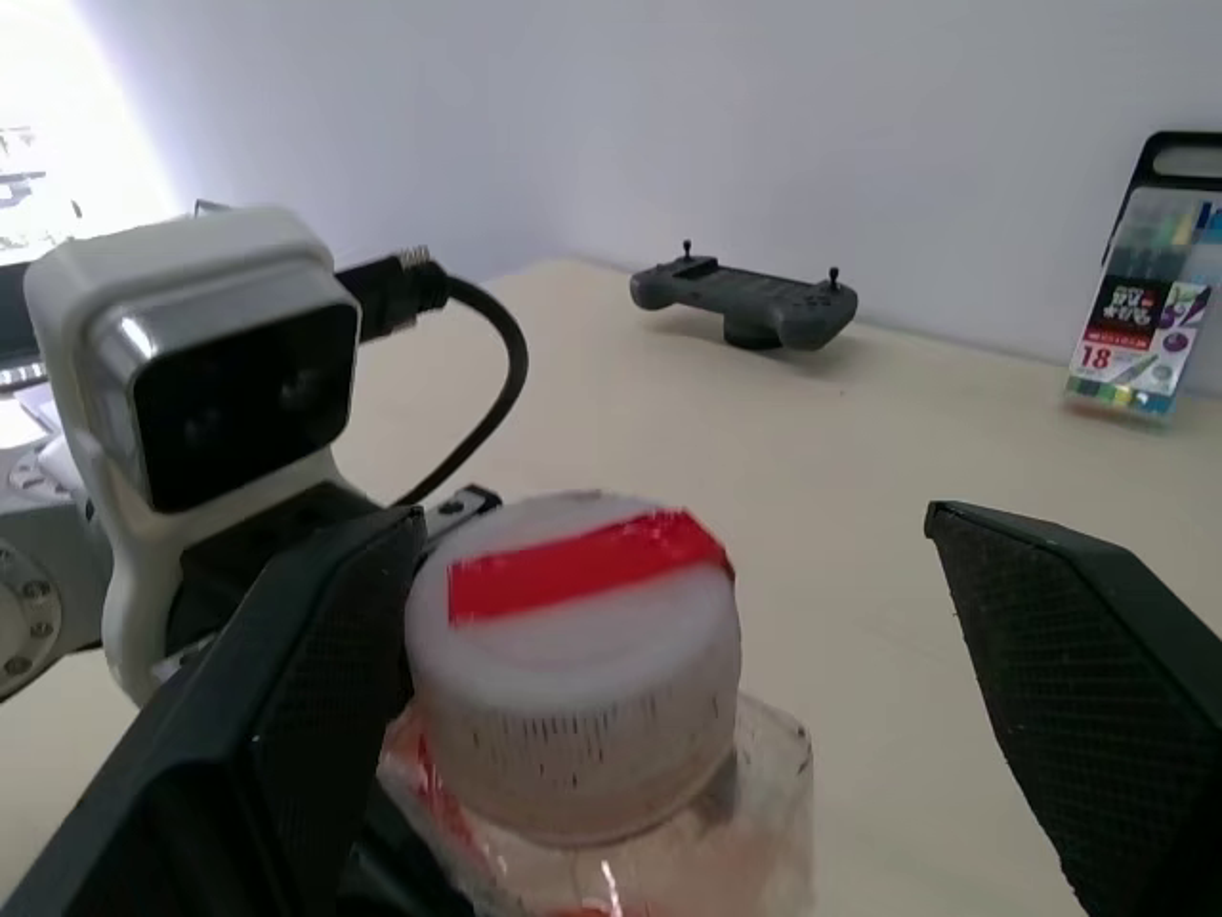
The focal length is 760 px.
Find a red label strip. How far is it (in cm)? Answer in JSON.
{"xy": [493, 587], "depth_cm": 9.1}
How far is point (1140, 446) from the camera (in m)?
0.50
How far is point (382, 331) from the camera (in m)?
0.16
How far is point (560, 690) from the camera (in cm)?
7.8
